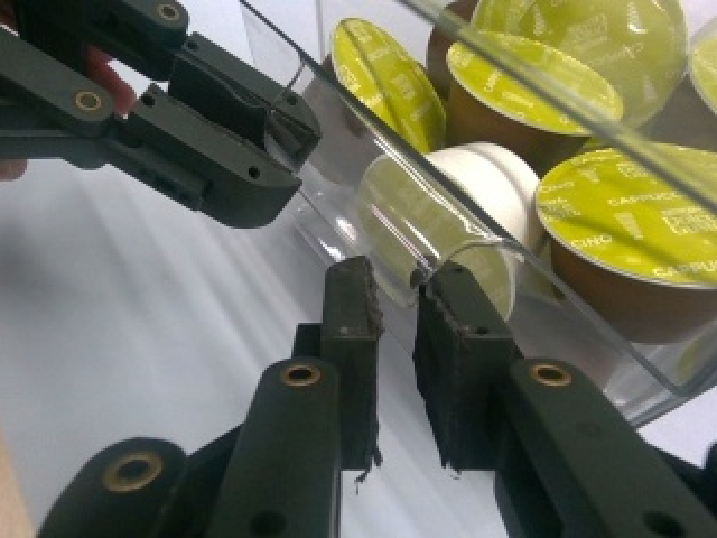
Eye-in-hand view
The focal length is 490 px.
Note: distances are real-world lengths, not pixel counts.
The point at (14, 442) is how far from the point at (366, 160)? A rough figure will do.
17 cm.
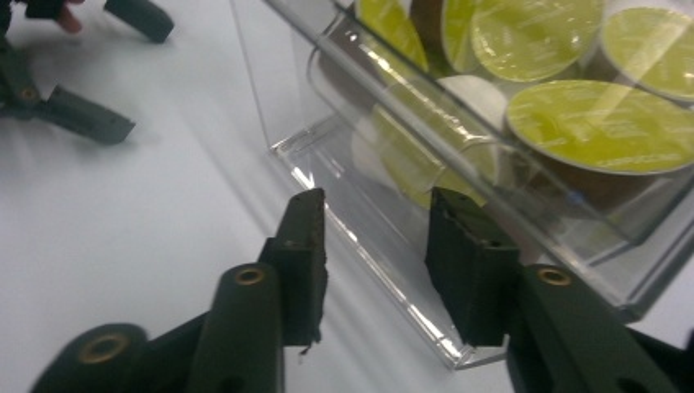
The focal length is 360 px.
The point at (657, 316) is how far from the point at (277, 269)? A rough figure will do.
20 cm.
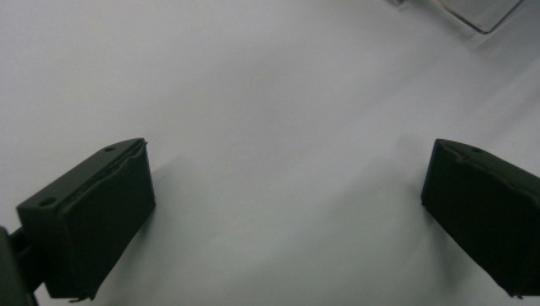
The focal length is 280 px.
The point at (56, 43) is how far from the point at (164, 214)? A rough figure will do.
10 cm.
